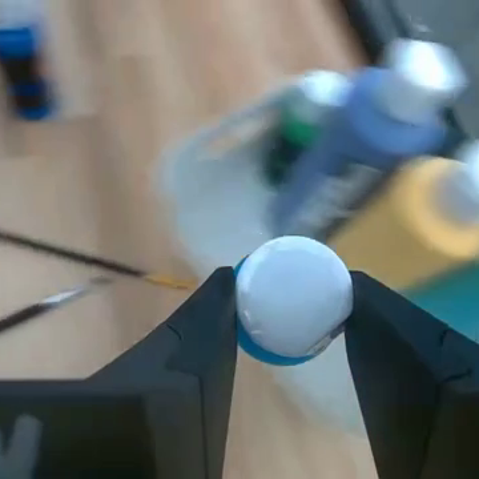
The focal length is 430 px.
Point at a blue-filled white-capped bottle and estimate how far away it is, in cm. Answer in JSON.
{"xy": [9, 19], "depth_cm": 23.2}
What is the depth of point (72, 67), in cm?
32.7
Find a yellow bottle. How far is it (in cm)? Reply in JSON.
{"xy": [429, 226], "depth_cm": 17.3}
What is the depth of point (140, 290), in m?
0.280
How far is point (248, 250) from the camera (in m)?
0.306
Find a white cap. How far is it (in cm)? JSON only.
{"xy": [293, 281], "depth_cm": 9.6}
